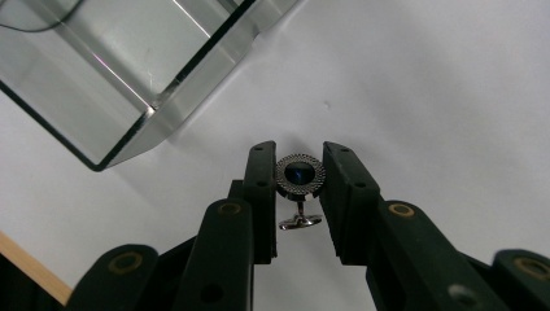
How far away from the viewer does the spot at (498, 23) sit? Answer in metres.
About 0.108 metres.
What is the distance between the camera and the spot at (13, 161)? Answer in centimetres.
About 12.2 centimetres.
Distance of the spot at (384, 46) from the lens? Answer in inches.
About 4.3 inches.
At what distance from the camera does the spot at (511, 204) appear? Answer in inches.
About 4.9 inches.
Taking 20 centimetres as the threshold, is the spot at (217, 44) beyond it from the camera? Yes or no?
No.
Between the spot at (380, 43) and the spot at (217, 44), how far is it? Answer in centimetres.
About 7.1 centimetres.
